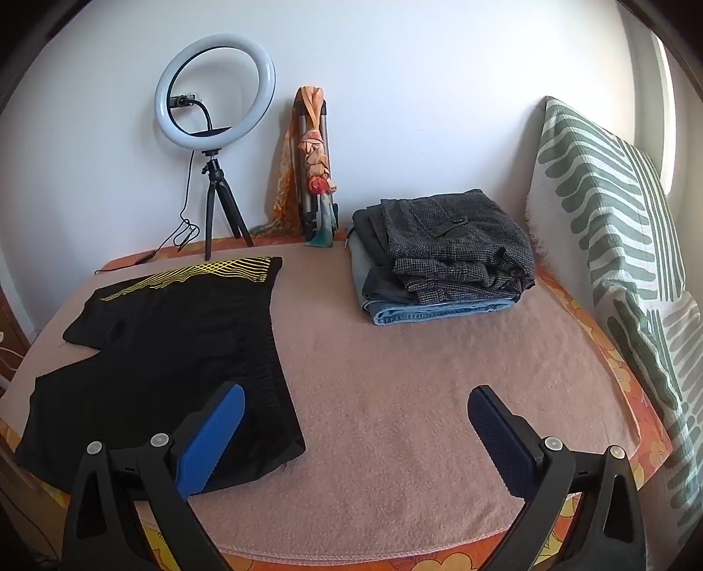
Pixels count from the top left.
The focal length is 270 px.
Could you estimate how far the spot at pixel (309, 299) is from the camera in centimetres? 39.0
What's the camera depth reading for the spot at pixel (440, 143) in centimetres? 51.9
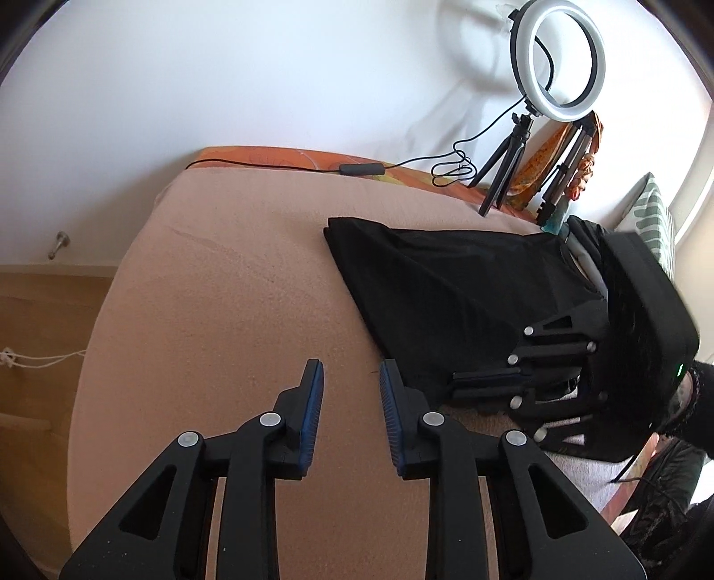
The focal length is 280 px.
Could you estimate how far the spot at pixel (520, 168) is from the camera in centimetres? 48.0
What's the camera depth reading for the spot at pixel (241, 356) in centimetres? 18.3
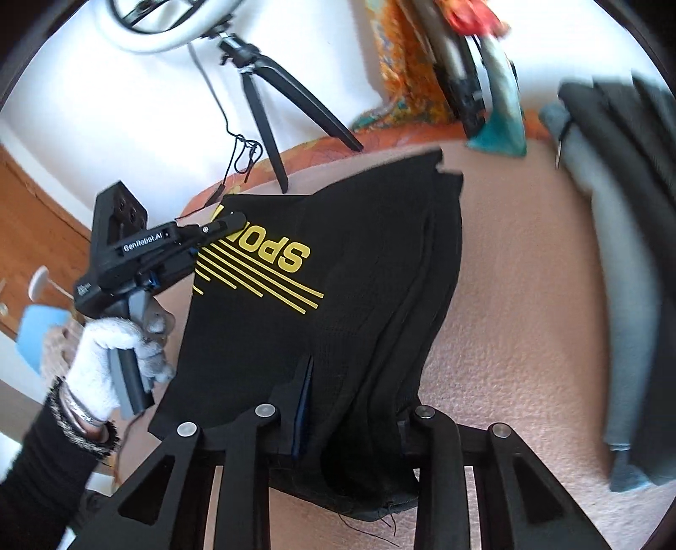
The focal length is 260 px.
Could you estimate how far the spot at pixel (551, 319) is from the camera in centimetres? 9.2
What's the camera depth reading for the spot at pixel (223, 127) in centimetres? 34.9
